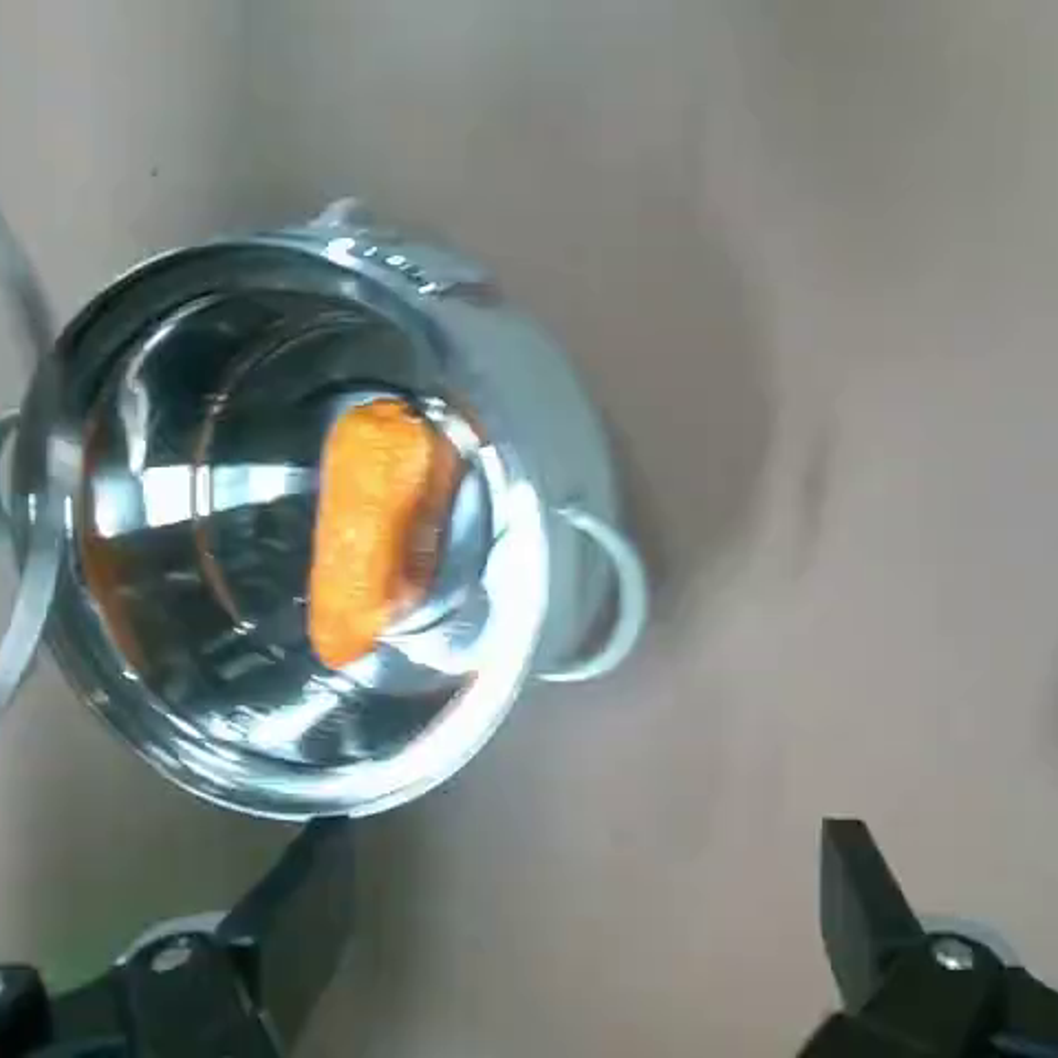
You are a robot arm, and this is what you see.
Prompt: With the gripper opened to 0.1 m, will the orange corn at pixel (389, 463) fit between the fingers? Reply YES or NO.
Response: YES

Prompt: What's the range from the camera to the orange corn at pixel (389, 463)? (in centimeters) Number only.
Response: 39.8

